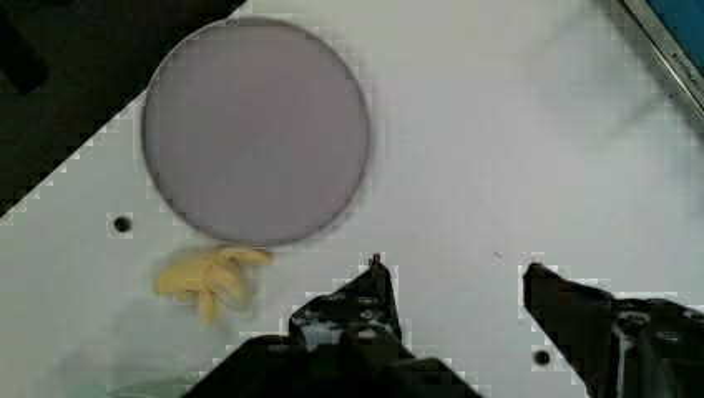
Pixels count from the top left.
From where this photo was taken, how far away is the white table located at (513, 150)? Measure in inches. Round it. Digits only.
21
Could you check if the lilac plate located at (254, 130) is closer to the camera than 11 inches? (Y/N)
N.
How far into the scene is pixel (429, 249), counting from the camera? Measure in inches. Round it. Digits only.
21
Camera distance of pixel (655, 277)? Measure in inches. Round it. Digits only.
22
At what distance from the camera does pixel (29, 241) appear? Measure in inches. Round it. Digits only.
20
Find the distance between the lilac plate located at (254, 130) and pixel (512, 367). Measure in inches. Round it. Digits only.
14
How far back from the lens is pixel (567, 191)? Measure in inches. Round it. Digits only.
21
